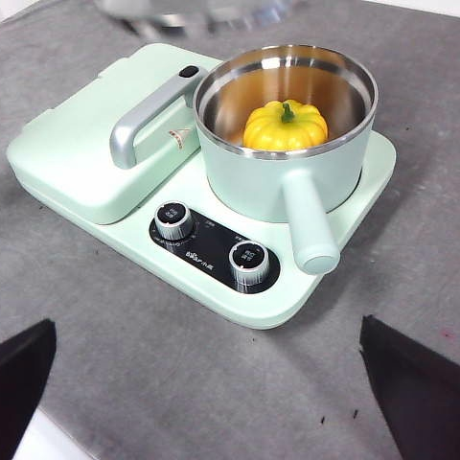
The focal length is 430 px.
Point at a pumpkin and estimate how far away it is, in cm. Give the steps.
Pixel: (286, 126)
Edge pixels: (245, 125), (327, 125)
Span in pixels = 327 − 245 = 82 px
True span ≈ 7.6 cm
Depth = focal length × true span ÷ span in pixels = 430 × 7.6 ÷ 82 = 39.9 cm
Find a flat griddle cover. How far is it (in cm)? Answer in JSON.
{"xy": [95, 143], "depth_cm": 44.6}
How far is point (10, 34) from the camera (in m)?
0.834
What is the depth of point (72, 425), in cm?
36.2
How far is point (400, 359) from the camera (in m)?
0.099
